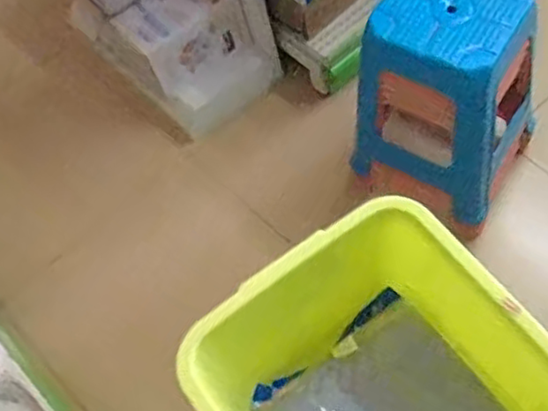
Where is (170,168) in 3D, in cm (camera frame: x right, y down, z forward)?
(-28.5, -10.4, 201.6)

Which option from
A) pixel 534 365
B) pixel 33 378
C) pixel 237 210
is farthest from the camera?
pixel 237 210

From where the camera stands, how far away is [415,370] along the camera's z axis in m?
0.972

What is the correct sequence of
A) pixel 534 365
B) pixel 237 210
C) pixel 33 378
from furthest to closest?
pixel 237 210 > pixel 33 378 > pixel 534 365

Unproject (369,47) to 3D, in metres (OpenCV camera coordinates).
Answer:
(0.192, -0.314, 1.319)

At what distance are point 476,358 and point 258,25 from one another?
1233mm

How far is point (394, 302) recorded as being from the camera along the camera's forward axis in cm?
104.5

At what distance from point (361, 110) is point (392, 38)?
271 millimetres

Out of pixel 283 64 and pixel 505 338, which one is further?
pixel 283 64

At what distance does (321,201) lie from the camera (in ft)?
5.605

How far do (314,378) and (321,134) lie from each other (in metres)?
0.946

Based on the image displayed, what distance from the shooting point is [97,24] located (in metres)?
1.875

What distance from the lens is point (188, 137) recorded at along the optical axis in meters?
2.001

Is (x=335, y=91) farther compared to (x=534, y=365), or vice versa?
(x=335, y=91)

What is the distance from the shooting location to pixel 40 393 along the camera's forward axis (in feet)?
4.876

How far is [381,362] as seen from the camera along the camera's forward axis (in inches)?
38.71

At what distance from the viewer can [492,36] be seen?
1.255 meters

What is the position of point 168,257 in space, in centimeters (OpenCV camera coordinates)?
(-28.0, 14.8, 193.2)

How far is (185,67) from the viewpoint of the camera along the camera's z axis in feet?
6.117

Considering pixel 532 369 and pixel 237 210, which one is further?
pixel 237 210

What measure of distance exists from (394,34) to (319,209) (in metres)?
0.564

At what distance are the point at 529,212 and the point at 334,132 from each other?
0.593m

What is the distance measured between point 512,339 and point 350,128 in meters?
1.028
